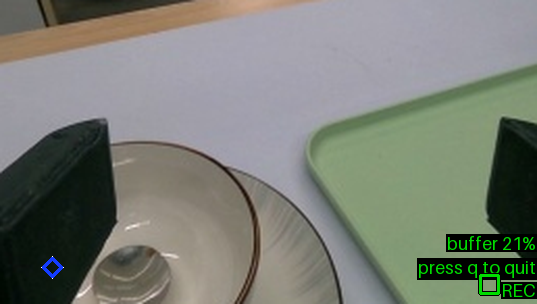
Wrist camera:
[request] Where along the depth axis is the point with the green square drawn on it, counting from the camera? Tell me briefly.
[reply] It's 255 millimeters away.
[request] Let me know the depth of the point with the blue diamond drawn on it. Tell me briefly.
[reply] Depth: 73 millimeters.
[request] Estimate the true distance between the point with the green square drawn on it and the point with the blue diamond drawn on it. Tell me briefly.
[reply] Roughly 244 millimeters in a straight line.
